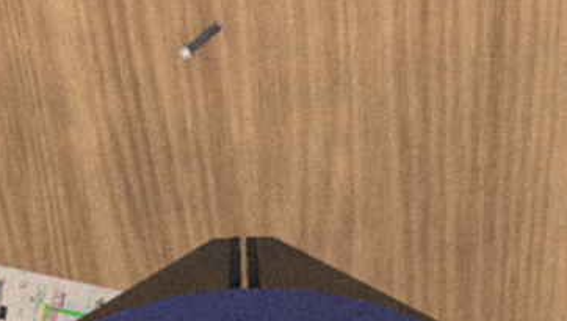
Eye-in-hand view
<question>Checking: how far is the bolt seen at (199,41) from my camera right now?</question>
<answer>approximately 384 millimetres</answer>
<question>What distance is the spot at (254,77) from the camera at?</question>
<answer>approximately 401 millimetres</answer>
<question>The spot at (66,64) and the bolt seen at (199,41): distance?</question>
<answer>approximately 74 millimetres</answer>
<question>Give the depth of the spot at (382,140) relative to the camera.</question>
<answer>approximately 420 millimetres</answer>
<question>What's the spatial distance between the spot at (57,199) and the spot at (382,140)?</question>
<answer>approximately 190 millimetres</answer>
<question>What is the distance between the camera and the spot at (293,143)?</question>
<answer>approximately 417 millimetres</answer>
